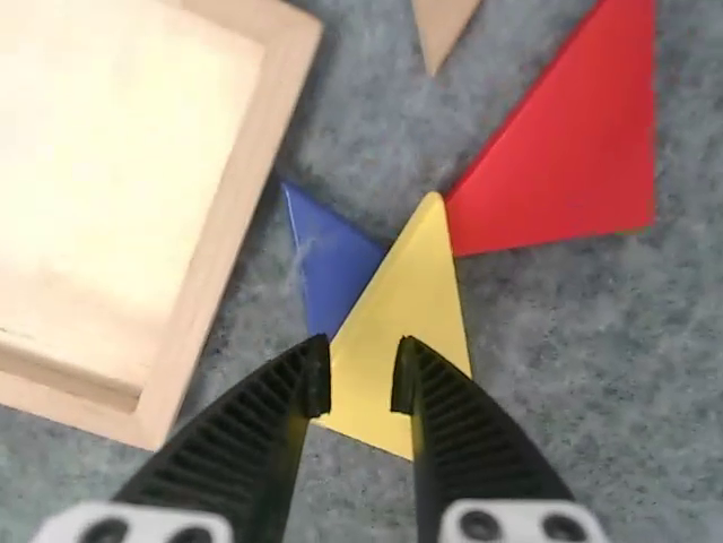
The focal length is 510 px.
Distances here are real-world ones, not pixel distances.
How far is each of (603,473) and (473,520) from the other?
0.396ft

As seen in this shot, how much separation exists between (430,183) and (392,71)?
0.031 m

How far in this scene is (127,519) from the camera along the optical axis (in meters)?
0.072

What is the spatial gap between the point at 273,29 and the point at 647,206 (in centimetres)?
10.8

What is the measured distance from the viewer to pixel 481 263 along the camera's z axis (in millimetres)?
149

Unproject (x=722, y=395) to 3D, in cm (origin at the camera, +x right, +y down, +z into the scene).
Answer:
(11.9, 4.2, 16.6)

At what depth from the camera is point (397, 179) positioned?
5.56 inches

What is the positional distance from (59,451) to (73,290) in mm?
53

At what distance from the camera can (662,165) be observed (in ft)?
0.477

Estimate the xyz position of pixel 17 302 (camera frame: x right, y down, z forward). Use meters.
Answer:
(-0.092, 0.010, 0.141)

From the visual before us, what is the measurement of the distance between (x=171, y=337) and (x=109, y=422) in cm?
3.1

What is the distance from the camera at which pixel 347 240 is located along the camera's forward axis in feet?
0.452

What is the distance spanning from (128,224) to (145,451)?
0.071 m

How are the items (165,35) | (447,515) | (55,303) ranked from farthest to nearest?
(55,303) → (165,35) → (447,515)

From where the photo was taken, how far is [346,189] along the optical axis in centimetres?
14.1

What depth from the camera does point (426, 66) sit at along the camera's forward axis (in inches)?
5.27

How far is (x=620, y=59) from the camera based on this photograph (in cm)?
12.9

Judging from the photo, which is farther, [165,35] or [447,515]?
[165,35]

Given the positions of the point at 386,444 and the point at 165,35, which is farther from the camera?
the point at 386,444

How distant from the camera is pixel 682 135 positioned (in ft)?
0.472

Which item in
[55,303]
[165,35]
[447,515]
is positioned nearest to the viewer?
[447,515]

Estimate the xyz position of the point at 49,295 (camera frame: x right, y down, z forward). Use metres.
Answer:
(-0.084, 0.008, 0.141)

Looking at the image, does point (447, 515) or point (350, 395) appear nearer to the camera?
point (447, 515)
